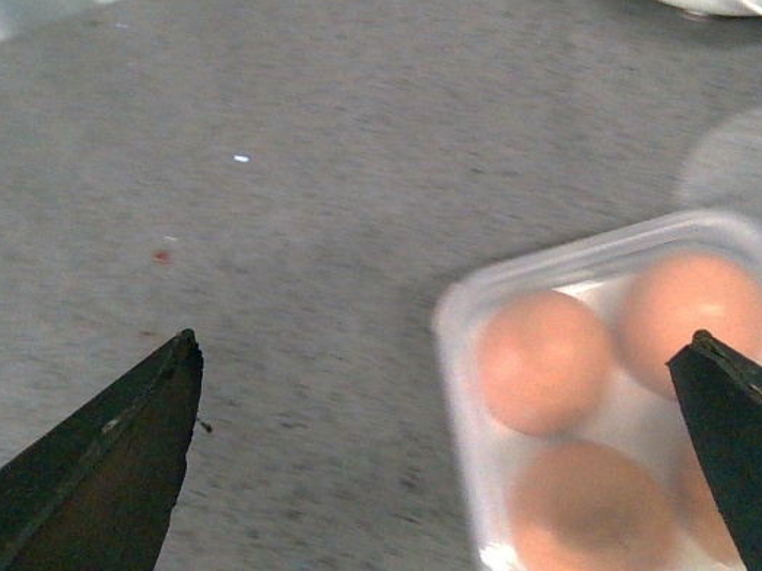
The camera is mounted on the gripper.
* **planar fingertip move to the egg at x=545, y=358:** right 0.040 m / down 0.051 m
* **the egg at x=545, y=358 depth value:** 0.173 m
